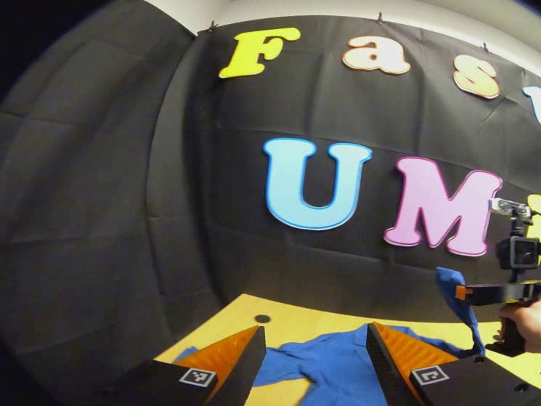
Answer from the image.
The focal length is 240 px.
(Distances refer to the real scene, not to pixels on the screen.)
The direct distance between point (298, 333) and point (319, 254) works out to 30 centimeters.
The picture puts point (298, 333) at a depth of 59 centimeters.
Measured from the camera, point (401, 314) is 64 centimeters away.
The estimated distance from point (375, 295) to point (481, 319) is 49 centimeters.
